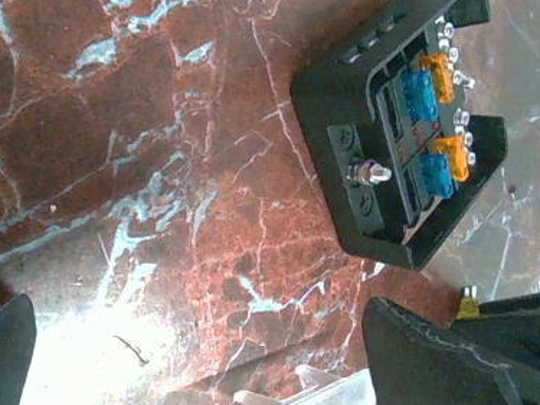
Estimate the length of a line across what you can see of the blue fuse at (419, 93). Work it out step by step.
Actual span ~ 1.9 cm
Endpoints: (415, 71), (424, 120)
Span in the image = sqrt((424 - 415)**2 + (120 - 71)**2) = 50 px
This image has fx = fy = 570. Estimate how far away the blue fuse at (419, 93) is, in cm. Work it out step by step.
Distance = focal length * actual span / span in the image = 570 * 1.9 / 50 = 21.7 cm
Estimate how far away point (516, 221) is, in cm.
35.3
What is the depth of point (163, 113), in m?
0.169
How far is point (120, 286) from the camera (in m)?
0.169
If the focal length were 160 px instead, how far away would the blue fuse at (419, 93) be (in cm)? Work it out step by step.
Distance = focal length * actual span / span in the image = 160 * 1.9 / 50 = 6.1 cm
